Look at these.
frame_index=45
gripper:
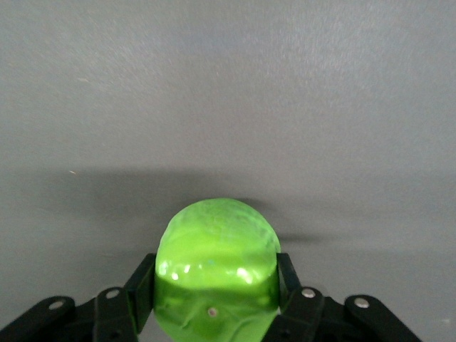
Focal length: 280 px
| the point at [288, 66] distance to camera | 172 millimeters |
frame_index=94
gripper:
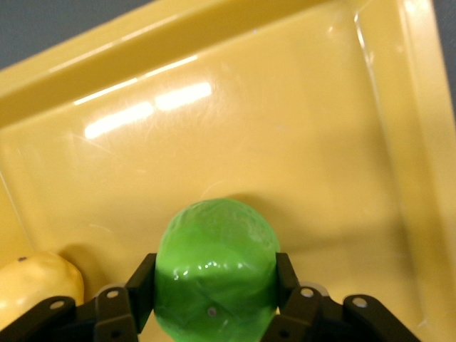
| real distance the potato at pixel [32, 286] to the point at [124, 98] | 139 millimeters |
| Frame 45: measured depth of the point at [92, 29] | 172 millimeters |
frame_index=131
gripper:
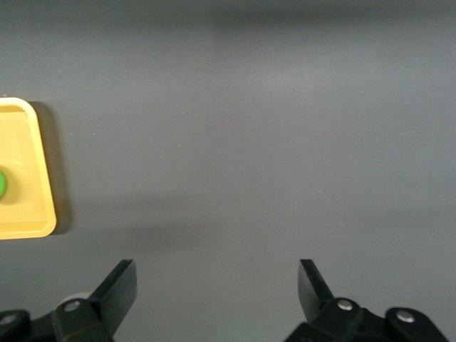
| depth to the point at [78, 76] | 506 millimeters |
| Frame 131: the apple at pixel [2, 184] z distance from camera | 526 millimeters |
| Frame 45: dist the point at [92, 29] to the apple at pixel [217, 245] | 156 millimeters |
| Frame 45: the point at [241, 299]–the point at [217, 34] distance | 150 millimeters |
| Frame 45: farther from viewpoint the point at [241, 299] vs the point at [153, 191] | the point at [153, 191] |
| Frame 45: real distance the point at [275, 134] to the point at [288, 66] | 43 millimeters |
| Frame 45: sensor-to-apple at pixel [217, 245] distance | 118 millimeters |
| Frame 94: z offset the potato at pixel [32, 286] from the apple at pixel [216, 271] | 65 millimeters |
